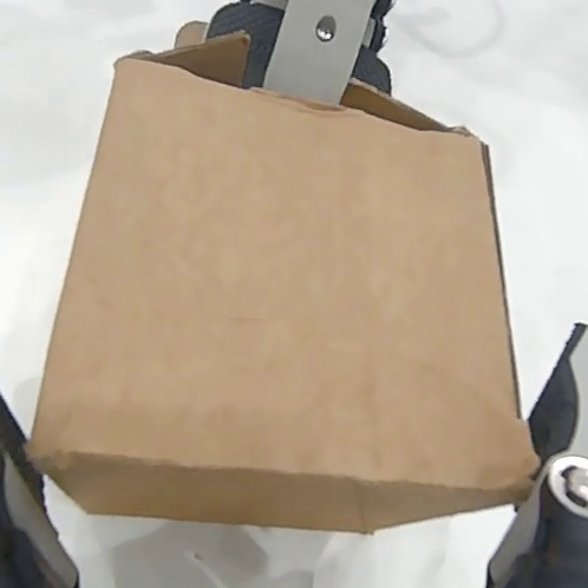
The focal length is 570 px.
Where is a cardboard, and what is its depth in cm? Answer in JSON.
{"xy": [279, 335], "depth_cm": 9.5}
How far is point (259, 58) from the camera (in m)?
0.16
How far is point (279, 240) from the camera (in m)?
0.10
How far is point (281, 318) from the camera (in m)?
0.10
